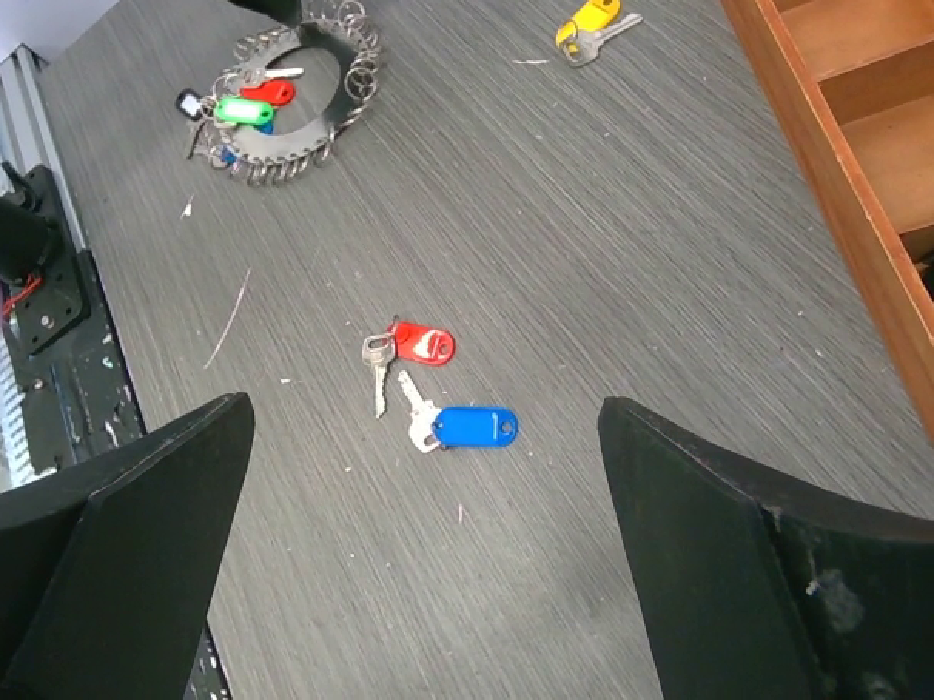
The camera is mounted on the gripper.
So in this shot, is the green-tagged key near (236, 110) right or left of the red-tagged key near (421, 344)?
Left.
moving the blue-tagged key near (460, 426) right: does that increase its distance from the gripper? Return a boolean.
True
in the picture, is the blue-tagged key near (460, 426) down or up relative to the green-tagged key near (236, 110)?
Down.
